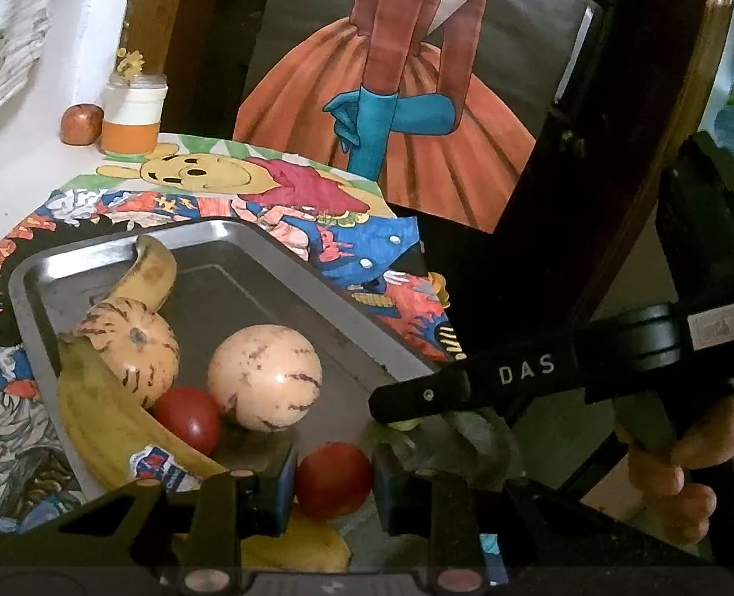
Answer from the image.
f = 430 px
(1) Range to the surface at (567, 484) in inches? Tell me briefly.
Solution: Depth: 28.6 inches.
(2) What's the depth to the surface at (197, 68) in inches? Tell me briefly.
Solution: About 26.9 inches.
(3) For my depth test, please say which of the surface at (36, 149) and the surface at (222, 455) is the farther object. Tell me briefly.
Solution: I think the surface at (36, 149).
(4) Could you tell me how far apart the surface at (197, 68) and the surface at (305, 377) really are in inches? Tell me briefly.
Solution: Just about 29.3 inches.
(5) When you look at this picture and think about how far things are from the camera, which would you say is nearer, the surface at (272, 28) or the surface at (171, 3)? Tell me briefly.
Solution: The surface at (171, 3) is closer.
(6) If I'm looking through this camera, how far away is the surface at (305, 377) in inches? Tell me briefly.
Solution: Depth: 7.2 inches.
